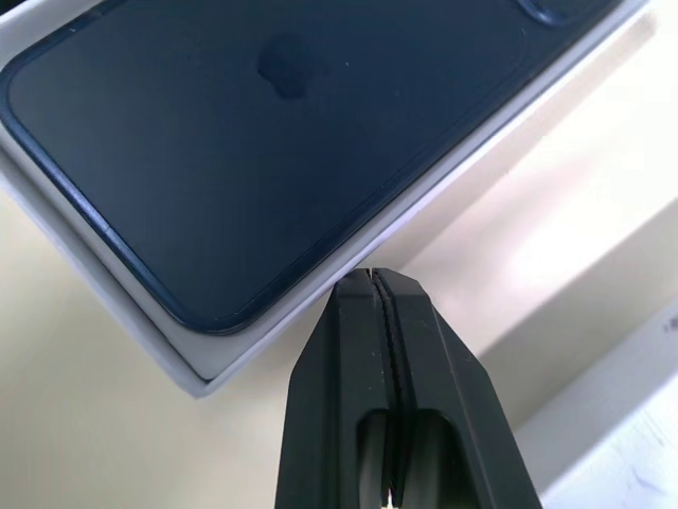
Query: When you look at this photo, can you tell me which of the two, the spot at pixel column 502, row 198 or the spot at pixel column 132, row 94, is positioned farther away from the camera that took it?
Result: The spot at pixel column 502, row 198 is more distant.
Query: Estimate depth: the spot at pixel column 556, row 55.
Result: Roughly 0.107 m.
Query: Let me know the depth of the spot at pixel column 452, row 150.
Result: About 0.104 m.
Query: Checking: how far is the spot at pixel column 452, row 150 from the spot at pixel column 502, row 198?
Result: Somewhere around 0.028 m.
Query: Measure the straight-line distance from the spot at pixel column 556, row 55 to the spot at pixel column 132, row 94.
Result: ~0.106 m
